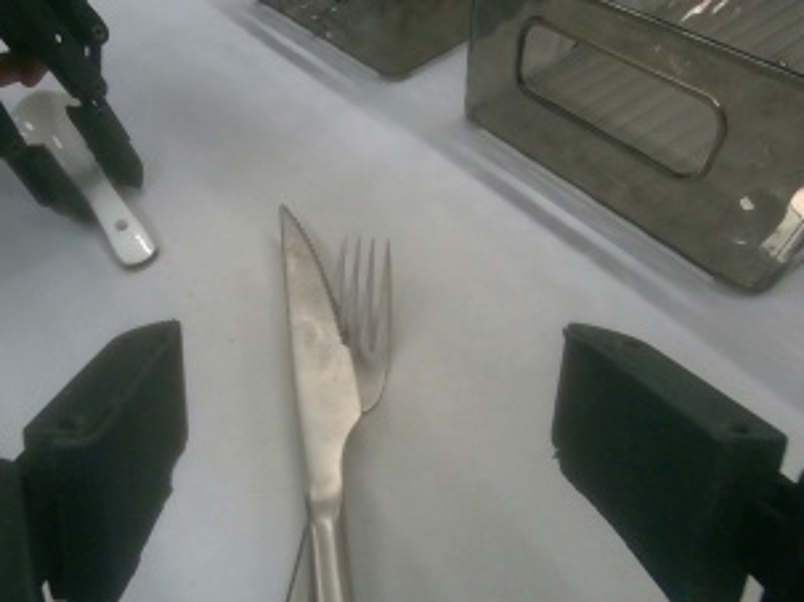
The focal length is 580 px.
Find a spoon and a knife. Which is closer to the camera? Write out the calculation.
Spoon: pixel (46, 128), depth ≈ 28.6 cm
Knife: pixel (327, 401), depth ≈ 18.2 cm
Comparison: 18.2 < 28.6
Answer: knife
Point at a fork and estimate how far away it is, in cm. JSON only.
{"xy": [362, 311], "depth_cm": 22.0}
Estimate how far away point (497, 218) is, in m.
0.239
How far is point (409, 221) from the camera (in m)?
0.245
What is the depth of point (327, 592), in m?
0.157
